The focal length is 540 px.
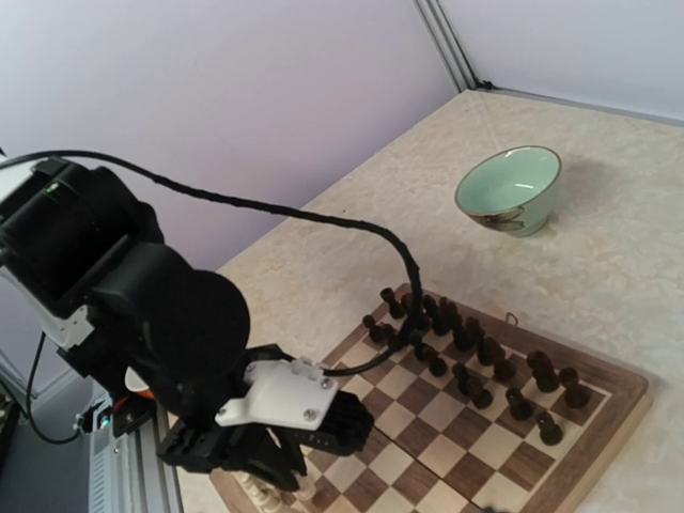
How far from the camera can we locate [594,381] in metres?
0.373

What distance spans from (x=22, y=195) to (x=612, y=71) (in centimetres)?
70.3

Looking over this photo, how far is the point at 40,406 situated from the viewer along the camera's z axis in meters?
0.895

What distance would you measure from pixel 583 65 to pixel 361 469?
626mm

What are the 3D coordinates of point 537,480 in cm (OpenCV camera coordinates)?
(13.4, 15.0, 33.8)

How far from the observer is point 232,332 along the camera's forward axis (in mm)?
280

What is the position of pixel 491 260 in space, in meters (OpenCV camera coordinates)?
(0.167, 0.004, 0.579)

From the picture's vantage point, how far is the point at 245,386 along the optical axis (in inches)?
13.93

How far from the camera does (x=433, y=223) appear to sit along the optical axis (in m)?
0.695

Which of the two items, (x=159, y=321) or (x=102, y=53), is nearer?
(x=159, y=321)

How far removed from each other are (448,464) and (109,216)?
29.1 centimetres

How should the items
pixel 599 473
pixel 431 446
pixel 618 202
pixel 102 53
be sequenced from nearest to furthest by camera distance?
pixel 599 473 < pixel 431 446 < pixel 618 202 < pixel 102 53

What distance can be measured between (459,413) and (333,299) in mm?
289

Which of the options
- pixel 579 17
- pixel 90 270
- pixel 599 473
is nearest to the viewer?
pixel 90 270

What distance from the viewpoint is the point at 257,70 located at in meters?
0.891

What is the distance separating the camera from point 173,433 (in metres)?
0.367

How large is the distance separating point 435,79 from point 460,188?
498 mm

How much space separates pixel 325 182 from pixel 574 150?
1.568ft

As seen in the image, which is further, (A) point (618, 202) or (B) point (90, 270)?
(A) point (618, 202)

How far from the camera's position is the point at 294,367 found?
34.9 cm

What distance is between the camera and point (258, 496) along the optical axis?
45.1 centimetres

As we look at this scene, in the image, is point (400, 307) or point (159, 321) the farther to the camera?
point (400, 307)

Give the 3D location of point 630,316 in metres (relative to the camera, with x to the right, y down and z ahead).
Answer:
(0.247, 0.051, 0.426)
